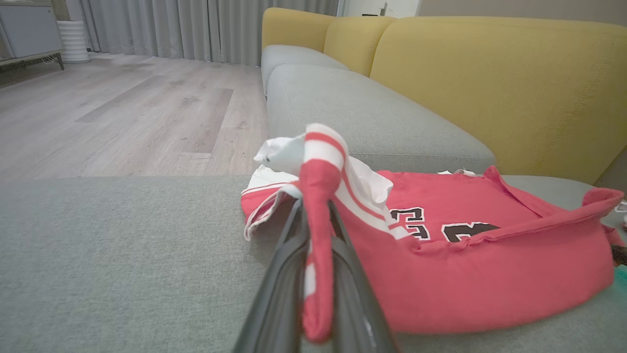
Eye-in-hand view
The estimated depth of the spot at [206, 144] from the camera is 113.8 centimetres.
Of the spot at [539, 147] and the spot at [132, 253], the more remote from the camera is the spot at [539, 147].
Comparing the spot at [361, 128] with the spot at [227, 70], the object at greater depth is the spot at [227, 70].
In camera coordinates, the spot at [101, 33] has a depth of 262.8 centimetres.
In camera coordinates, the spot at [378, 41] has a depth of 137.5 centimetres.
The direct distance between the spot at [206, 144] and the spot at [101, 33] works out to 291.8 centimetres.
